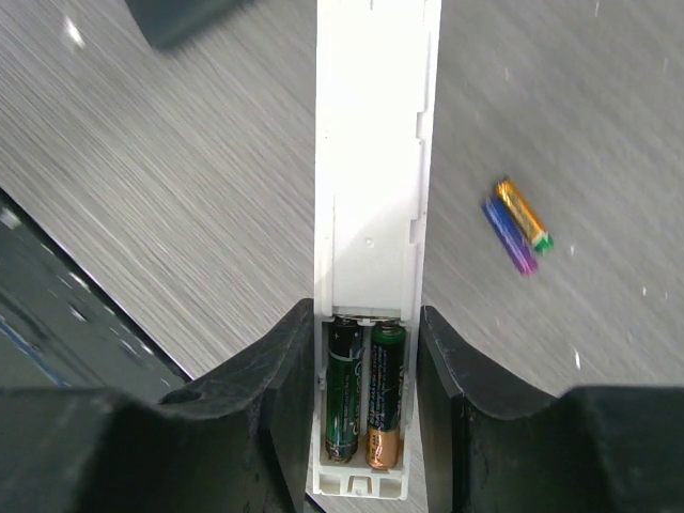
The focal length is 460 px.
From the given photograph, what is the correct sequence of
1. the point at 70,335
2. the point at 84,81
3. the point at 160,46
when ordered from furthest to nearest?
the point at 70,335 → the point at 84,81 → the point at 160,46

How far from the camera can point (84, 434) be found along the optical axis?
35 millimetres

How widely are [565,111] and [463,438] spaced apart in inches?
8.43

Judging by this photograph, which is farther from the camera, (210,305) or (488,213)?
(210,305)

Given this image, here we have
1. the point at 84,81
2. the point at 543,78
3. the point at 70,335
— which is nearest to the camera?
the point at 543,78

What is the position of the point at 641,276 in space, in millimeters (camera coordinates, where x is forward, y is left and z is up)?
(234, -160, -11)

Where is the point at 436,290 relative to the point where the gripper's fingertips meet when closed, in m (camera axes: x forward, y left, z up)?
(0.105, -0.045, -0.001)

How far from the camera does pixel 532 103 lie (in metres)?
0.232

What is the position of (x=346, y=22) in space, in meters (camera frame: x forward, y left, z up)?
(0.108, -0.001, 0.054)

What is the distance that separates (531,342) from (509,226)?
0.068 meters

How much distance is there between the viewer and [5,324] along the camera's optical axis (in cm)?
30.1

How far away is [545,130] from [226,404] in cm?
22.4

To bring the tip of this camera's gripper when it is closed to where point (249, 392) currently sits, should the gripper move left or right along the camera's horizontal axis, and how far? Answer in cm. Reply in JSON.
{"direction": "left", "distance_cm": 2.3}

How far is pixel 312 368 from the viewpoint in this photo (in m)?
0.124

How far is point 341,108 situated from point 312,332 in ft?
0.187

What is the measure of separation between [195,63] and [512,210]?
18.9 centimetres

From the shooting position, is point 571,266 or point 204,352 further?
point 204,352

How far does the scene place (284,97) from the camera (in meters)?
0.254

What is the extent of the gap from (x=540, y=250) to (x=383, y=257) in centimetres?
14.8

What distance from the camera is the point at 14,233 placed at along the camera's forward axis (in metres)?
0.292

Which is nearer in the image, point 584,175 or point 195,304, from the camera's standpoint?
point 584,175

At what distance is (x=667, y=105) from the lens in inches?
8.68

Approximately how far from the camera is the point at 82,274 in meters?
0.290

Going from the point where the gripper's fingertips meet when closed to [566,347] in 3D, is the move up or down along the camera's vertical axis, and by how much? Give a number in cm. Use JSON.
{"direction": "down", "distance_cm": 3.3}

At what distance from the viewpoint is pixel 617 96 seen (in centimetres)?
22.4

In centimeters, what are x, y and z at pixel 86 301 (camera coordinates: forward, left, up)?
(29.1, 15.5, -2.8)

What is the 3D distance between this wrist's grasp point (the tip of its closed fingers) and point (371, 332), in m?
0.025
